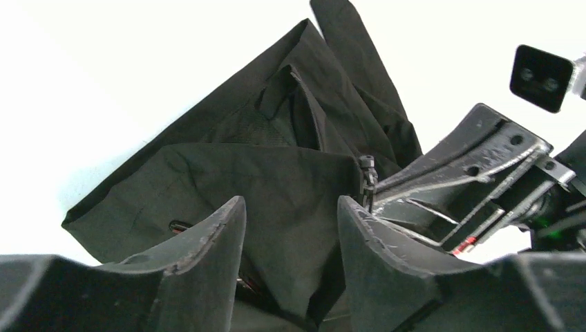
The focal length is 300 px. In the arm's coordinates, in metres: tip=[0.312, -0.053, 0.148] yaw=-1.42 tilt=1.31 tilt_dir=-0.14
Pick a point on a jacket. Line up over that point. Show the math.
Jacket: at (276, 187)
Where the gripper would land: (166, 223)
Offset right in the picture: about 0.052 m
Offset up in the picture: about 0.027 m
Picture right, in the arm's axes = (cos(yaw), sin(yaw)) = (cos(-1.42), sin(-1.42)) = (0.150, -0.989)
Picture up, in the arm's axes = (-sin(yaw), cos(yaw)) = (0.989, 0.150)
Move = offset right * picture right + offset up * picture up = 0.052 * (0.150, -0.989) + 0.027 * (0.989, 0.150) = (0.035, -0.047) m
Goal = tip + move = (0.312, -0.053) + (0.035, -0.047) = (0.347, -0.100) m
Length of the move = sqrt(0.035^2 + (-0.047)^2) = 0.059 m
Already lined up (within 0.02 m)? 0.059 >= 0.02, so no
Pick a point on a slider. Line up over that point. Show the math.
Slider: at (367, 176)
Where the gripper would land: (166, 223)
Offset right in the picture: about 0.059 m
Offset up in the picture: about 0.022 m
Picture right, in the arm's axes = (cos(yaw), sin(yaw)) = (cos(-1.42), sin(-1.42)) = (0.150, -0.989)
Picture up, in the arm's axes = (-sin(yaw), cos(yaw)) = (0.989, 0.150)
Move = offset right * picture right + offset up * picture up = 0.059 * (0.150, -0.989) + 0.022 * (0.989, 0.150) = (0.031, -0.055) m
Goal = tip + move = (0.312, -0.053) + (0.031, -0.055) = (0.343, -0.108) m
Length of the move = sqrt(0.031^2 + (-0.055)^2) = 0.063 m
Already lined up (within 0.02 m)? 0.063 >= 0.02, so no
